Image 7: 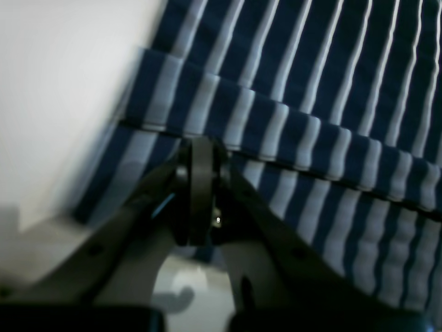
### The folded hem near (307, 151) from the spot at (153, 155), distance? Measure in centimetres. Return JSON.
{"answer_cm": 11.8}

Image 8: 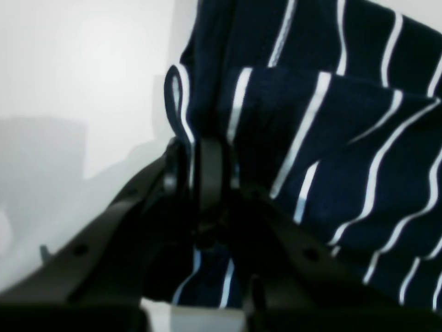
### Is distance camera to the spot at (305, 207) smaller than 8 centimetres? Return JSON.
{"answer": false}

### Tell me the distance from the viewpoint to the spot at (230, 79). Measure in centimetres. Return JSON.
{"answer_cm": 10.8}

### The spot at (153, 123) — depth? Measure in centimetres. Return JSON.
{"answer_cm": 12.7}

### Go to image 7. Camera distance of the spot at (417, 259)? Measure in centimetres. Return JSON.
{"answer_cm": 23.7}

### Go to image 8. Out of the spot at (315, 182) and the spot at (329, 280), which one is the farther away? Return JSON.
{"answer": "spot at (315, 182)"}

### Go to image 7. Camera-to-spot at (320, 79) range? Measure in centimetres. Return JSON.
{"answer_cm": 21.7}

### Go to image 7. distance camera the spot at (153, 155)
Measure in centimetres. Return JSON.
{"answer_cm": 16.0}

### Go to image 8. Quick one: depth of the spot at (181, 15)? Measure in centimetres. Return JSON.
{"answer_cm": 11.8}

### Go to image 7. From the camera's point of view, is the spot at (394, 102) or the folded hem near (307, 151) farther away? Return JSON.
{"answer": "spot at (394, 102)"}

